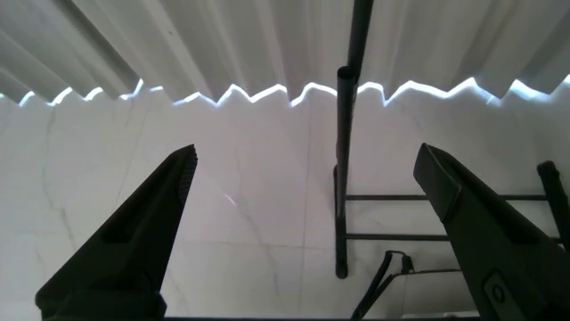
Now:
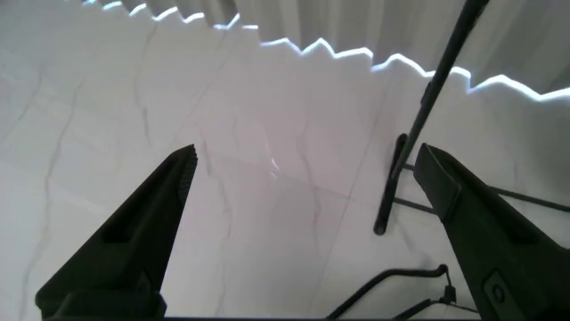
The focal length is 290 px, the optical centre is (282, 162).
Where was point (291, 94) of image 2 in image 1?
[217, 151]
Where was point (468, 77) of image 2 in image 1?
[380, 90]
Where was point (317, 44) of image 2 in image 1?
[231, 91]
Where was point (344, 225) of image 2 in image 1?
[305, 277]
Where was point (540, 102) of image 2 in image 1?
[448, 99]
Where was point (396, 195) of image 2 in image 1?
[348, 231]
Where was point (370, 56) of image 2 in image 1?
[285, 92]
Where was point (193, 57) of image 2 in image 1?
[104, 137]
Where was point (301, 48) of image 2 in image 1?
[215, 99]
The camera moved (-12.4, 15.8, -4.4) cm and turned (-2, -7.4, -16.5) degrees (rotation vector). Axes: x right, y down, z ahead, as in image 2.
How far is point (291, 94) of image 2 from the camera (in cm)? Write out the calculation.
Match in image 1: (217, 151)
Lens distortion: small
Corrected for the turn = (217, 151) rotated by (2, 7.4, 16.5) degrees = (262, 129)
Disparity in y = 129 - 94 = 35 px
Pixels from centre = 129 - 162 = -33 px
Depth = (focal length · move down - pixels from centre · move ahead) / disparity = (290 · 15.8 - (-33) · (-4.4)) / 35 = (4582 - 145.2) / 35 = 4436.8 / 35 = 126.8 cm
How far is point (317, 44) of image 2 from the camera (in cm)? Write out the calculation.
Match in image 1: (231, 91)
Lens distortion: small
Corrected for the turn = (231, 91) rotated by (2, 7.4, 16.5) degrees = (292, 75)
Disparity in y = 75 - 44 = 31 px
Pixels from centre = 75 - 162 = -87 px
Depth = (focal length · move down - pixels from centre · move ahead) / disparity = (290 · 15.8 - (-87) · (-4.4)) / 31 = (4582 - 382.8) / 31 = 4199.2 / 31 = 135.5 cm
